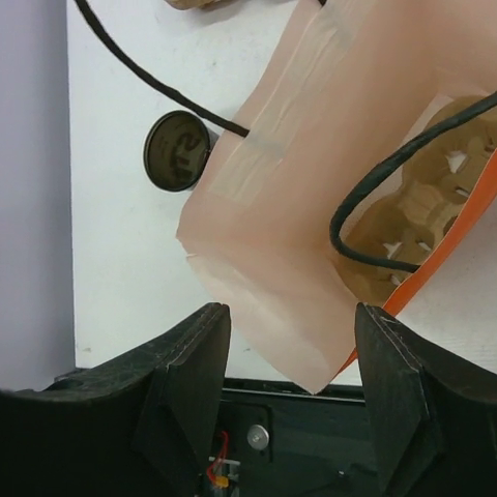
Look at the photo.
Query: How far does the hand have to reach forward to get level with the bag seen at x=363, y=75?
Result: 18.2 cm more.
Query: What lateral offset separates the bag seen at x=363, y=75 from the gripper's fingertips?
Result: Just about 5.0 cm to the right.
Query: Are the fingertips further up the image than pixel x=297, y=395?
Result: Yes.
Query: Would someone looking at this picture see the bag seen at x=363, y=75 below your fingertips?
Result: No.
